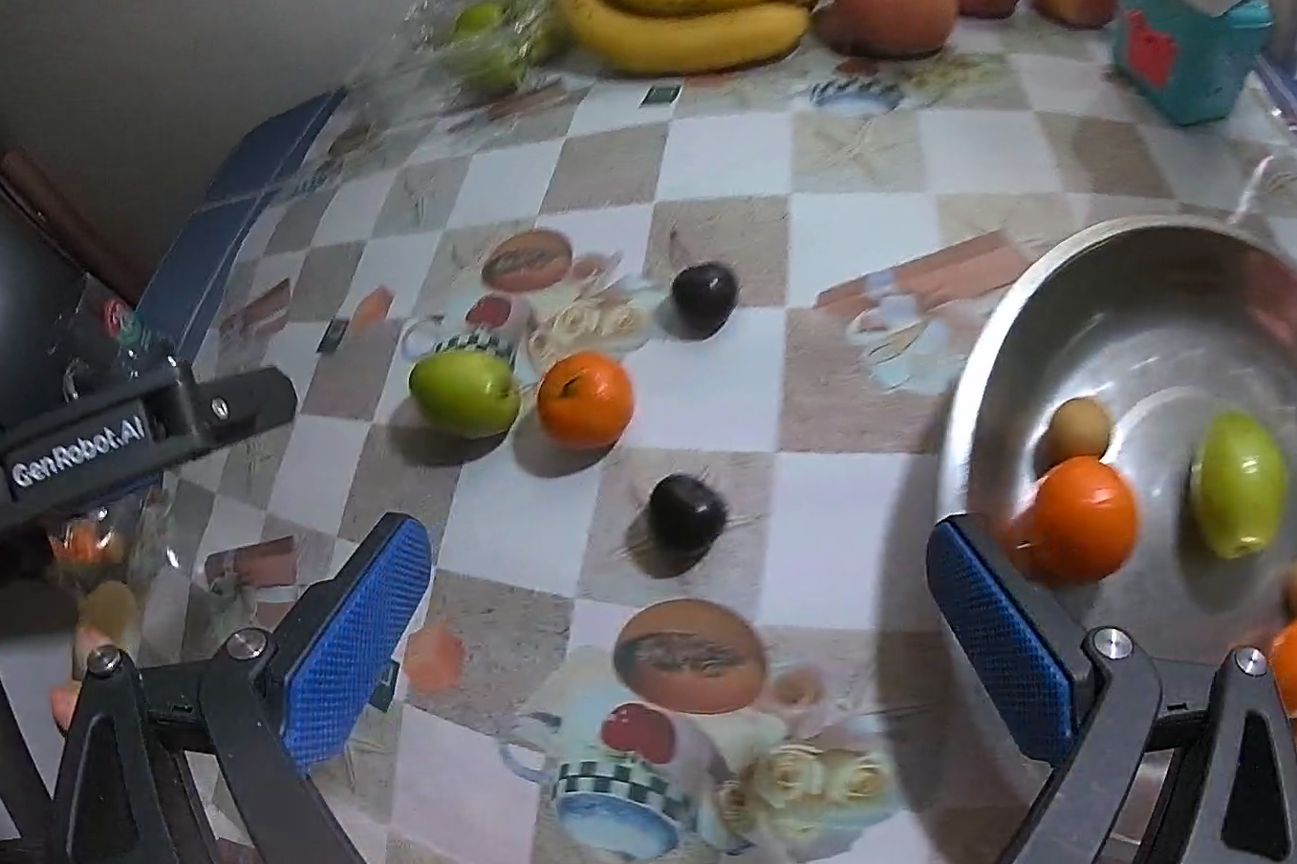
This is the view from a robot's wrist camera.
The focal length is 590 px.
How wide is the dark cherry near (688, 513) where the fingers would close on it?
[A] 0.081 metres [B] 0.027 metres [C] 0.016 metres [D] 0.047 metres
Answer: B
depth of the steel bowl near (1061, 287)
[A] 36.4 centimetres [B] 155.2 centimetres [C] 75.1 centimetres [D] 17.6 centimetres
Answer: D
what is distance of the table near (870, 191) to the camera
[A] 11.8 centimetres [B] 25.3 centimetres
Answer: B
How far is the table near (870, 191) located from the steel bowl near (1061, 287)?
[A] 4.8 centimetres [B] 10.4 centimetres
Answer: B
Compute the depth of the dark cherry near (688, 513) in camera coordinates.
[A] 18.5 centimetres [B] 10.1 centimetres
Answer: A
